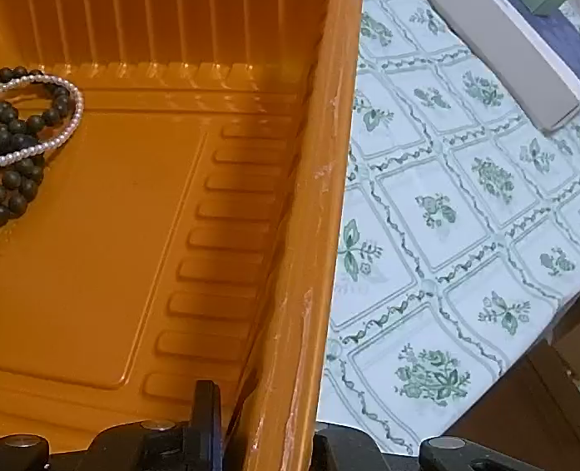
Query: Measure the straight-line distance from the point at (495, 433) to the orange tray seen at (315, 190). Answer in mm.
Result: 1098 millimetres
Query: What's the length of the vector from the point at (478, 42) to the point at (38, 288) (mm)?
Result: 539 millimetres
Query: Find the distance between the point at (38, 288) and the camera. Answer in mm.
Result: 206 millimetres
